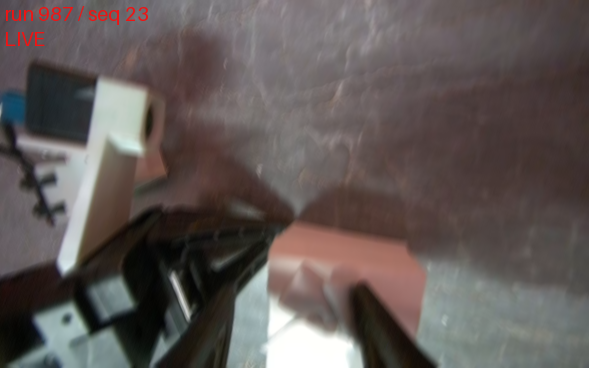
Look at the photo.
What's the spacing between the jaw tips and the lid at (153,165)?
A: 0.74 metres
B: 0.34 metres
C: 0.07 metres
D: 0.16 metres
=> D
